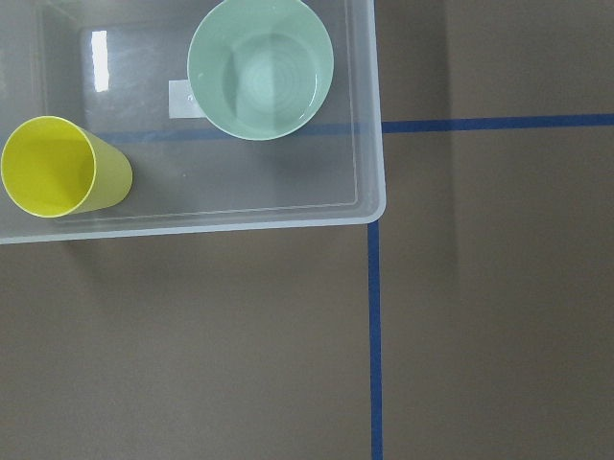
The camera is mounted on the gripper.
Q: How far from the camera would you say the spot at (136,219) is (millimeters)? A rough figure will do. Write numbers in words.
A: four hundred nineteen millimetres
Q: Estimate depth: the spot at (333,407). Use millimeters. A rough figure will do. Write numbers in words.
A: four hundred eleven millimetres
Q: what is distance between the spot at (136,219) and the spot at (106,46)
Use millimeters. A rough figure will do. Write numbers in words.
A: one hundred sixty-five millimetres
Q: Depth to the spot at (444,81), please. Use millimeters. A rough figure will do. Write numbers in words.
A: three hundred ninety-five millimetres
Q: What distance separates the spot at (333,407) from the spot at (57,430) (millimeters)? A rough figure will do. Write numbers in words.
A: two hundred seventy-one millimetres
